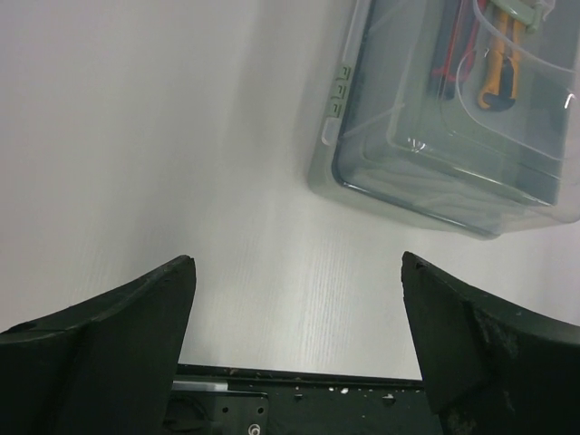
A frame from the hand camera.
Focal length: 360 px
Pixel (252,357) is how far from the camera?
About 40.8 cm.
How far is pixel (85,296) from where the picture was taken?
About 36.0 cm.
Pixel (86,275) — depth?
About 36.1 cm.
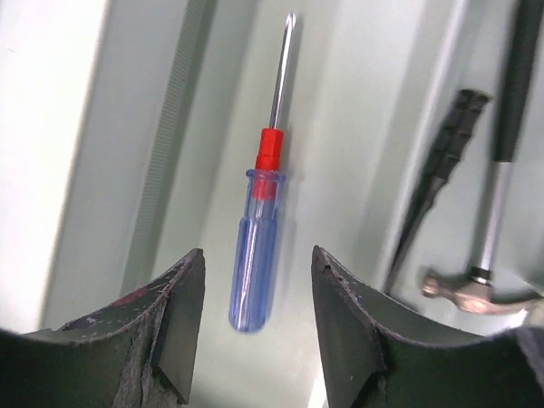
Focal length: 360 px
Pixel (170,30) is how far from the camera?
About 16.9 cm.
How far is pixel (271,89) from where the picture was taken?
About 21.9 cm.
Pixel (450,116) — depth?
About 28.9 cm.
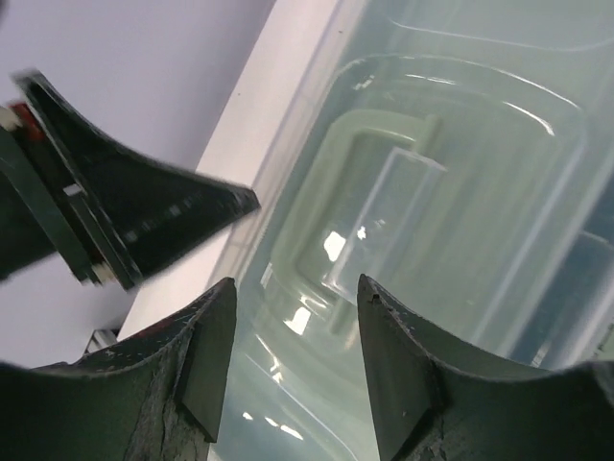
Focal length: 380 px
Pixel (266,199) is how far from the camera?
About 50.1 cm.
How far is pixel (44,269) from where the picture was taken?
About 55.8 cm.
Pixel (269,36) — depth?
About 54.6 cm.
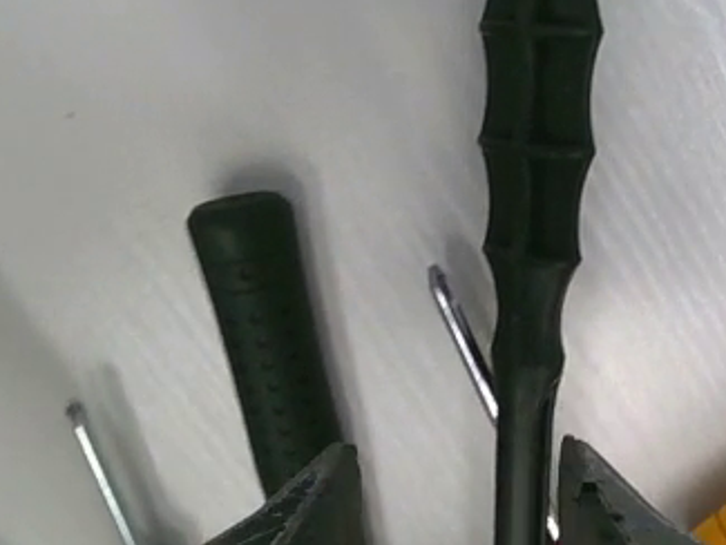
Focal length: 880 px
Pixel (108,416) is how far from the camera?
About 21.6 cm.
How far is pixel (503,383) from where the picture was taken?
About 17.0 cm.
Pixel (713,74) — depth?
About 15.8 cm.
